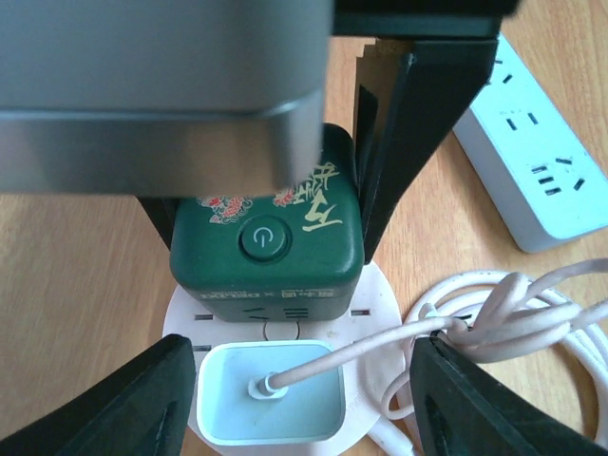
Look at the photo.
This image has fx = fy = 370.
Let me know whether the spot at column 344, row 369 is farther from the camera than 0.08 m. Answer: Yes.
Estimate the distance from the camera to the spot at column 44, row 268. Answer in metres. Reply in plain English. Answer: From the viewpoint of this photo, the spot at column 44, row 268 is 0.196 m away.
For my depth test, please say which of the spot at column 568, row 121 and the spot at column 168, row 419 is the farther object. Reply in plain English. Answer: In terms of distance to the camera, between the spot at column 568, row 121 and the spot at column 168, row 419 the larger belongs to the spot at column 568, row 121.
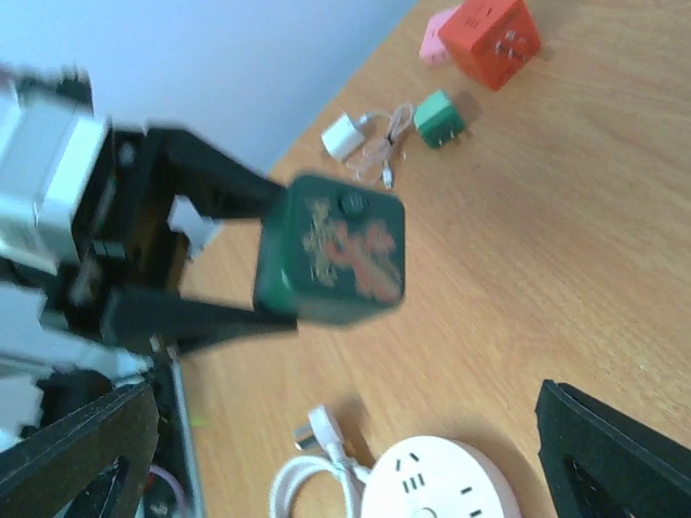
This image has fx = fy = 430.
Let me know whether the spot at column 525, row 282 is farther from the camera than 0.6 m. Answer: No.
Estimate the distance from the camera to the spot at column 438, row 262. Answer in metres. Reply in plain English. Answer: From the viewpoint of this photo, the spot at column 438, row 262 is 0.371 m away.
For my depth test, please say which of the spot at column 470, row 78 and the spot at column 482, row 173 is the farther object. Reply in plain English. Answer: In terms of distance to the camera, between the spot at column 470, row 78 and the spot at column 482, row 173 the larger belongs to the spot at column 470, row 78.
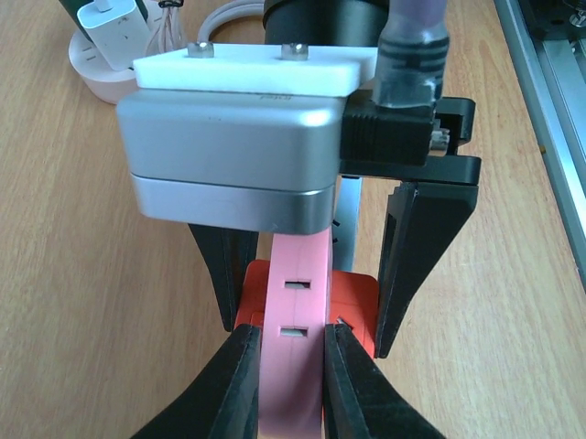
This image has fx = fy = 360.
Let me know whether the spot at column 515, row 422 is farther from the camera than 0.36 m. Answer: No.
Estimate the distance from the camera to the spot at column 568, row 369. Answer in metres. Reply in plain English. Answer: From the viewpoint of this photo, the spot at column 568, row 369 is 0.212 m away.
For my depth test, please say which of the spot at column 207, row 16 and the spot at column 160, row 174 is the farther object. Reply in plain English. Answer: In terms of distance to the camera, between the spot at column 207, row 16 and the spot at column 160, row 174 the larger belongs to the spot at column 207, row 16.
